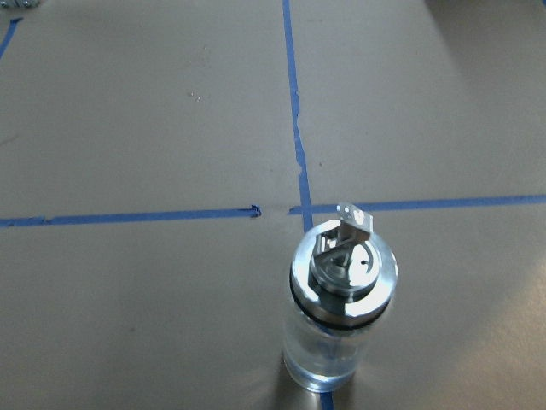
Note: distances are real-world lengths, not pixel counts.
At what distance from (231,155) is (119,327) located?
20.9 centimetres

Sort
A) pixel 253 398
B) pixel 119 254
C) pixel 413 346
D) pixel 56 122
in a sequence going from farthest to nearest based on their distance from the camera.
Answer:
1. pixel 56 122
2. pixel 119 254
3. pixel 413 346
4. pixel 253 398

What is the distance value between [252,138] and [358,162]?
125 millimetres

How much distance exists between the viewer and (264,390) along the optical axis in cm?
31.1

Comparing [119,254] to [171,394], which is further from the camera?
[119,254]

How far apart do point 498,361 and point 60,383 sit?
35.6 cm

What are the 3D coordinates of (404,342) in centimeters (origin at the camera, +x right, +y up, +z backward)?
(11.0, -11.6, -33.2)

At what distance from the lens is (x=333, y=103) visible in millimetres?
489

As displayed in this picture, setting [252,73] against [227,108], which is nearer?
[227,108]

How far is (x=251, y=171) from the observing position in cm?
43.1

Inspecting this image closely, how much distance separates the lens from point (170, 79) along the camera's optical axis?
0.513 m

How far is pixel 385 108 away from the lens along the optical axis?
1.592ft

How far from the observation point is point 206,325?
1.114 feet

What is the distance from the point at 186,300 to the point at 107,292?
7.3cm

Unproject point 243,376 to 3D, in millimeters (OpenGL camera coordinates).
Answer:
(-24, -139, -317)

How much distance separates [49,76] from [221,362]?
43.4 centimetres

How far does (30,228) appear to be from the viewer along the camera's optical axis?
0.391 metres

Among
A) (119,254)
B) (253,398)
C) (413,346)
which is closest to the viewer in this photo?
(253,398)

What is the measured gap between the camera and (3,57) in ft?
1.757

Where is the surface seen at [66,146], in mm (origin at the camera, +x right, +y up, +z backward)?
(-237, 65, -450)

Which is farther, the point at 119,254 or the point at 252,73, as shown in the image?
the point at 252,73

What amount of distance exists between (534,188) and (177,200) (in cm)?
37.8

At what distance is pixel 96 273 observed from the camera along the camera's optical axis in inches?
14.37
